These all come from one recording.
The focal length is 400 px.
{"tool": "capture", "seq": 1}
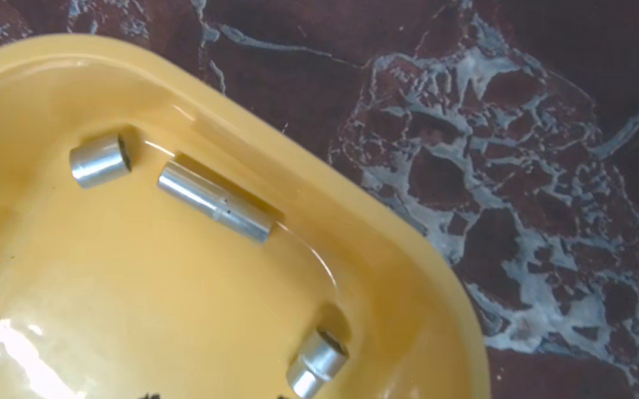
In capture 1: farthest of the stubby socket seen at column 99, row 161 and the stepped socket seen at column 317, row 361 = stepped socket
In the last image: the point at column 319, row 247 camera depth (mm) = 168
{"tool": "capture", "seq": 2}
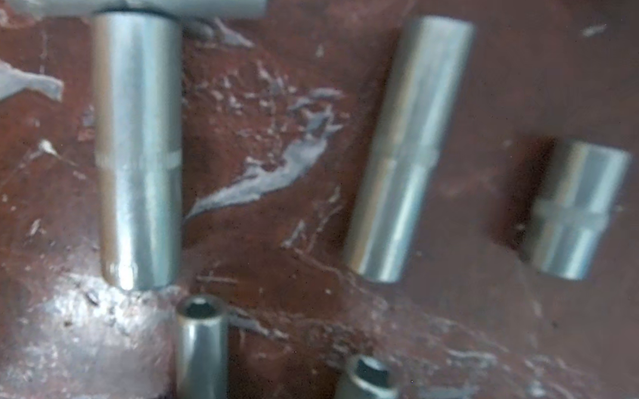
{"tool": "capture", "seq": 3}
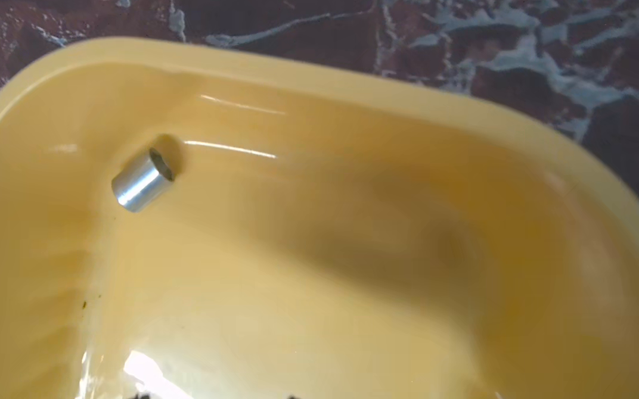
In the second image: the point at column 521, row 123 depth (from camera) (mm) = 95
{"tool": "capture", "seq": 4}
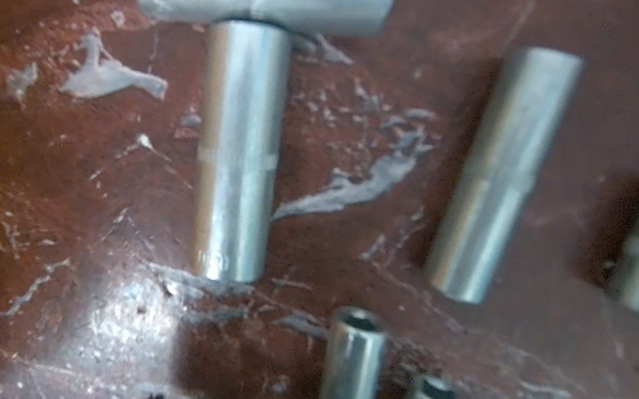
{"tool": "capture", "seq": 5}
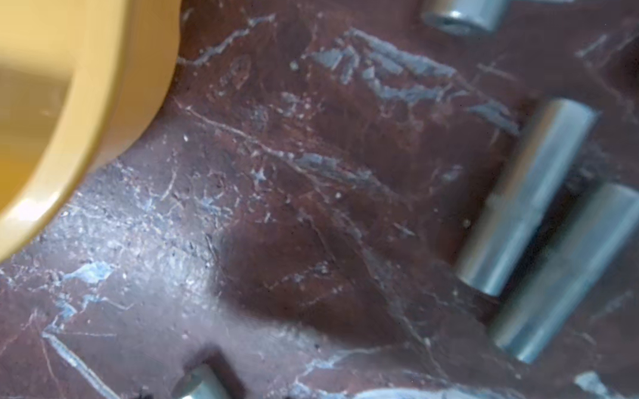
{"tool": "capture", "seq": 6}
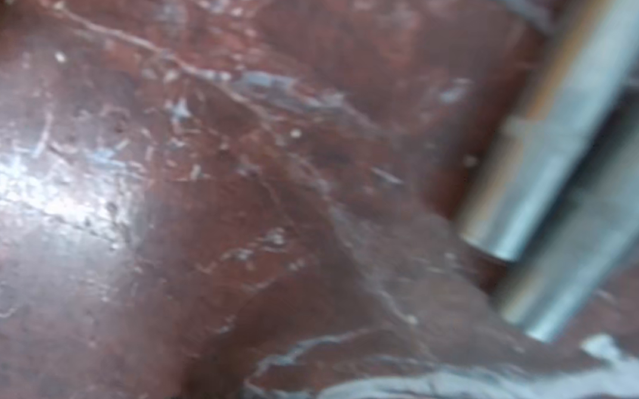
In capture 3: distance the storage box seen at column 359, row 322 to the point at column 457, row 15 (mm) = 102
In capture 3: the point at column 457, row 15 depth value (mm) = 149
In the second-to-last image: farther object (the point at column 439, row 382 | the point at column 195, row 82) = point at column 439, row 382
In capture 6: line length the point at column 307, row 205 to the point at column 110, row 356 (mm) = 60
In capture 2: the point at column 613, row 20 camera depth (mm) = 92
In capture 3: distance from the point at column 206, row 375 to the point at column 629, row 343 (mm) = 122
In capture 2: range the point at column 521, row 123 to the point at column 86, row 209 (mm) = 94
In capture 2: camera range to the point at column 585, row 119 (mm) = 97
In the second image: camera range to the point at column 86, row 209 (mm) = 83
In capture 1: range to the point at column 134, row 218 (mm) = 149
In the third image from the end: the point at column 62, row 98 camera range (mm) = 85
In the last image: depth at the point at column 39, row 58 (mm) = 66
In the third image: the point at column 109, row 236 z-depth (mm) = 149
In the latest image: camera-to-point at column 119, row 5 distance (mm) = 66
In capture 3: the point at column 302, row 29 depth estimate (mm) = 149
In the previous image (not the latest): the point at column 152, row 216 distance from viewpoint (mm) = 122
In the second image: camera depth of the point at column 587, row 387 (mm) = 114
